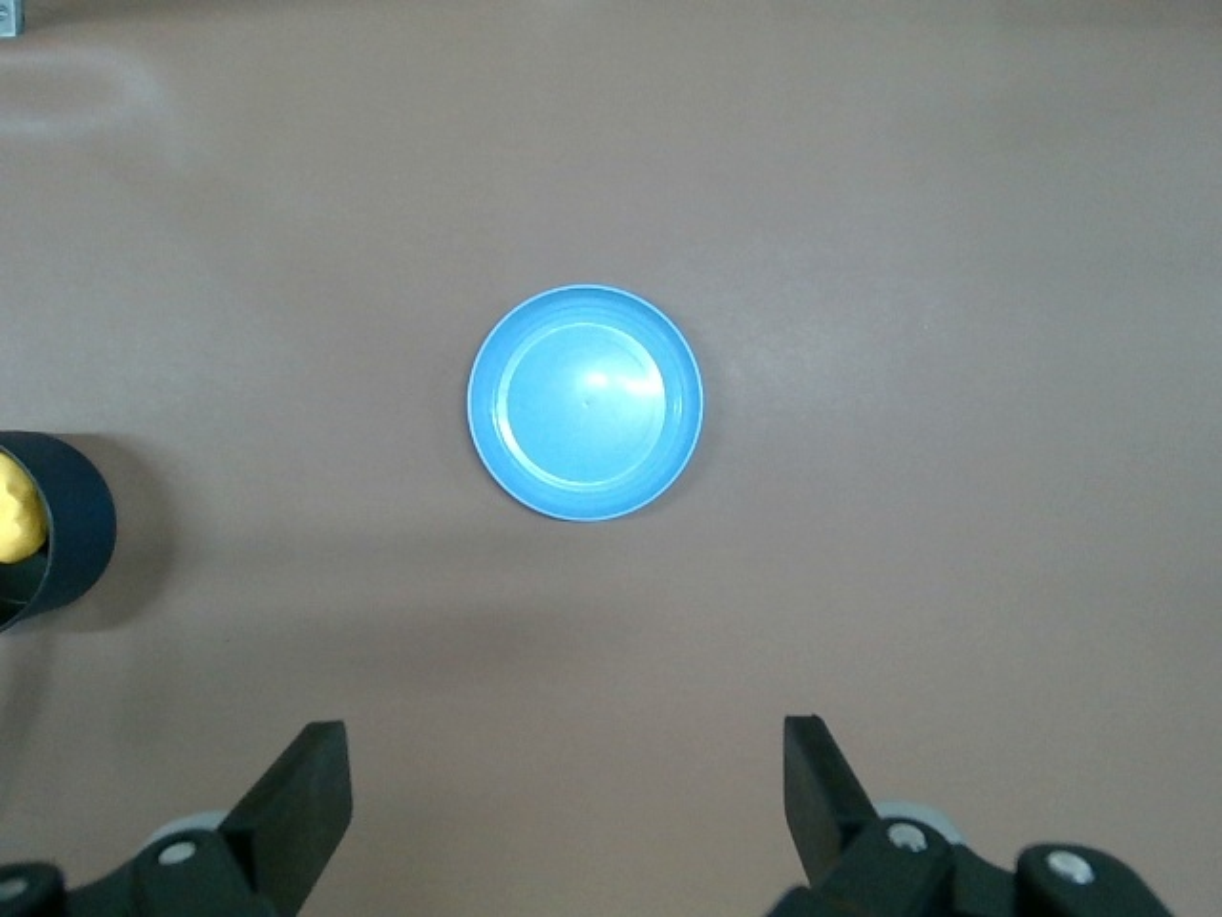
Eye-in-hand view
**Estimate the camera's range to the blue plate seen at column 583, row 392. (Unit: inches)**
24.9 in, roughly.

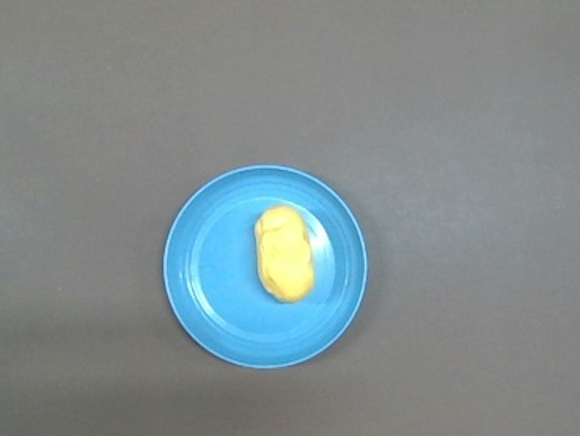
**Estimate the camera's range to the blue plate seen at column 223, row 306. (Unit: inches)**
23.9 in, roughly.

